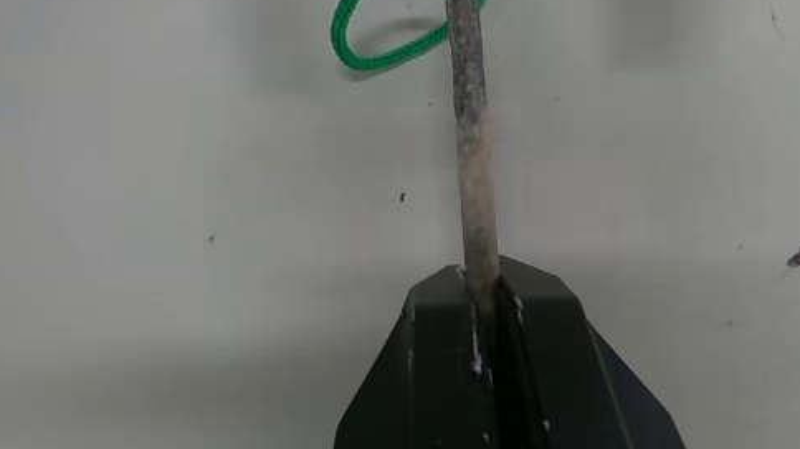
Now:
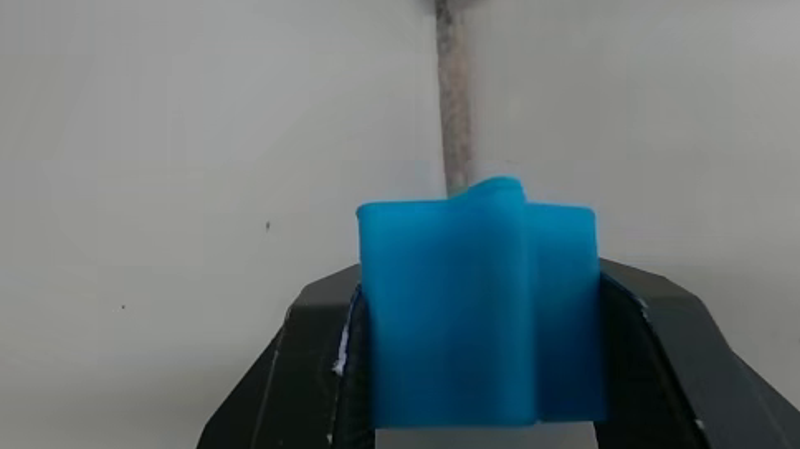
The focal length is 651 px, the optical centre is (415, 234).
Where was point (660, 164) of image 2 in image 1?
[592, 162]
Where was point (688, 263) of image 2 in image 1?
[621, 256]
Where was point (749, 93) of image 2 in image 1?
[674, 90]
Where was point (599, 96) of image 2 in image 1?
[532, 99]
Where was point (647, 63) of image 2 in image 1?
[576, 65]
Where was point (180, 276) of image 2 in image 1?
[130, 292]
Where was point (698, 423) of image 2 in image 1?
on the gripper
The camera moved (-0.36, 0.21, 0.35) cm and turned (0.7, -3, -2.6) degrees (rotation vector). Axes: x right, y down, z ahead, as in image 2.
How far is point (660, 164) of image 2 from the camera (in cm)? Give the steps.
In image 1: (592, 162)
Lens distortion: small
Without the rotation = (592, 162) rotated by (-0.7, 3, 2.6) degrees = (632, 178)
Parallax in x = 632 − 660 = -28 px
Pixels from centre = 632 − 415 = 217 px
Depth = (focal length × move right − pixels from centre × move ahead) / parallax = (651 × (-0.36) − 217 × 0.35) / (-28) = (-234.36 − 75.95) / (-28) = -310.31 / (-28) = 11.1 cm
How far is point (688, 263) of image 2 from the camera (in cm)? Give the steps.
In image 1: (621, 256)
Lens distortion: small
Without the rotation = (621, 256) rotated by (-0.7, 3, 2.6) degrees = (658, 275)
Parallax in x = 658 − 688 = -30 px
Pixels from centre = 658 − 415 = 243 px
Depth = (focal length × move right − pixels from centre × move ahead) / parallax = (651 × (-0.36) − 243 × 0.35) / (-30) = (-234.36 − 85.05) / (-30) = -319.41 / (-30) = 10.6 cm
